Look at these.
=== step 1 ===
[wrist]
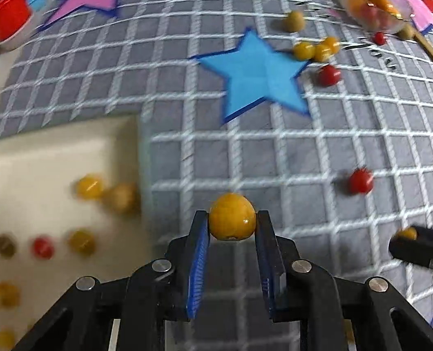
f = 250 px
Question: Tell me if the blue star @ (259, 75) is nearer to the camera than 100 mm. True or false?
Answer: false

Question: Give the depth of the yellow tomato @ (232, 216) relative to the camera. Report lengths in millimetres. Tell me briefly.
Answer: 114 mm, roughly.

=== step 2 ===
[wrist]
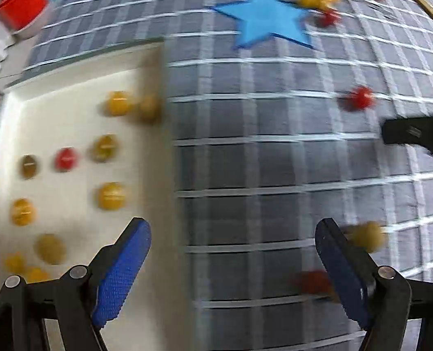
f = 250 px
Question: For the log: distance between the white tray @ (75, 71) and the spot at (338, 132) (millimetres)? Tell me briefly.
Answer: Close to 268 mm.

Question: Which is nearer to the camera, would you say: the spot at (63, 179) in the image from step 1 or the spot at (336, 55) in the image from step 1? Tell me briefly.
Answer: It looks like the spot at (63, 179) in the image from step 1 is nearer.

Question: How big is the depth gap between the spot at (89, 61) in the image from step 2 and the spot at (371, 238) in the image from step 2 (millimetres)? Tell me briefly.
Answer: 58 mm behind.

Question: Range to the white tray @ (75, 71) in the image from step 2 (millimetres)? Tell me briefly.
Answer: 219 mm from the camera.

